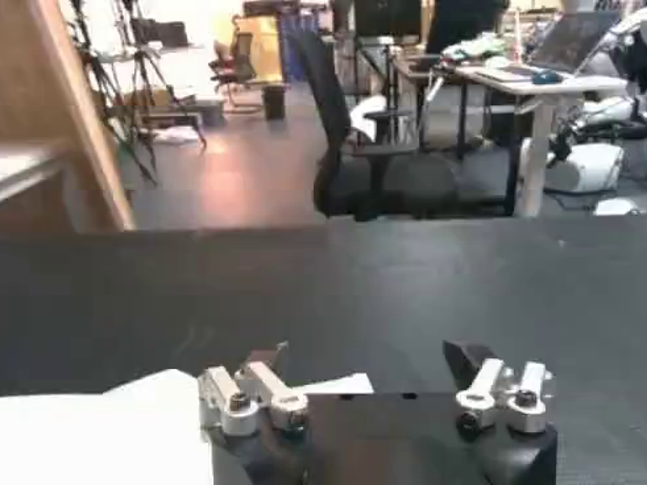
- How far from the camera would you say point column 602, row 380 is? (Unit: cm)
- 28.1 centimetres
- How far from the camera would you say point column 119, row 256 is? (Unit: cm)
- 52.1 centimetres
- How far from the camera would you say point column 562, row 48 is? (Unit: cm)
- 163.8 centimetres
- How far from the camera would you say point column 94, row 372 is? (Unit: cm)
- 34.3 centimetres
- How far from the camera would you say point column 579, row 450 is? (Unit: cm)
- 23.8 centimetres
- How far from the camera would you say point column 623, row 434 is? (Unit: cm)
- 24.3 centimetres
